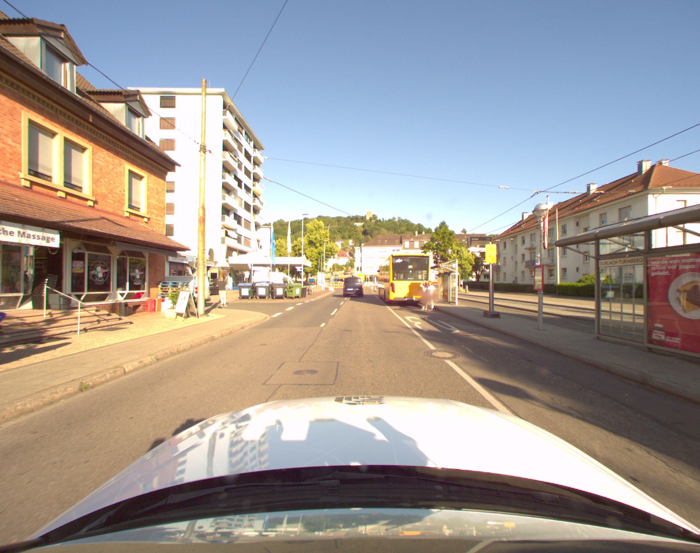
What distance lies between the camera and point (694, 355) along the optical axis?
5160mm

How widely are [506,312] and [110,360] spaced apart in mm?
15697

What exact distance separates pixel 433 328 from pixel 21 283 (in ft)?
41.1

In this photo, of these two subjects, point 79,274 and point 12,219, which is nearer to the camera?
point 12,219

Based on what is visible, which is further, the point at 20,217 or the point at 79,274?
the point at 79,274

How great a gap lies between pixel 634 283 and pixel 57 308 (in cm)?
1528

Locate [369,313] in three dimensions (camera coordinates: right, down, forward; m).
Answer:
(0.96, 1.82, 14.87)

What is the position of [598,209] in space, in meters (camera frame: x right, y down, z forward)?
(28.65, -7.57, 34.57)

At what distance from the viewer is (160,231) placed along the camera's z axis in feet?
51.9

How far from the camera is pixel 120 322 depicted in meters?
10.3

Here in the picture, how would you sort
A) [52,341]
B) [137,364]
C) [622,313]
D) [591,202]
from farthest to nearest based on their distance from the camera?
1. [591,202]
2. [52,341]
3. [622,313]
4. [137,364]

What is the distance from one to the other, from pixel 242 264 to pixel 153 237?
3051 cm

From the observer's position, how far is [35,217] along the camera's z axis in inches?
327

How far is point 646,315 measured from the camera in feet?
19.8

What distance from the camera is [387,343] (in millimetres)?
7556

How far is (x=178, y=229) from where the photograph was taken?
124ft

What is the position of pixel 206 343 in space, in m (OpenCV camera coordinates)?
(-3.93, 1.80, 8.34)

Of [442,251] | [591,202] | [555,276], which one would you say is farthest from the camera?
[442,251]

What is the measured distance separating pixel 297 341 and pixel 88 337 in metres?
5.60

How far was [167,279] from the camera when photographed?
18116 millimetres

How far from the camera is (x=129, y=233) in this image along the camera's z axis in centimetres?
1217

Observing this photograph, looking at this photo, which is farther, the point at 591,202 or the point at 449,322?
the point at 591,202

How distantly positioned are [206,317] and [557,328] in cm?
1289
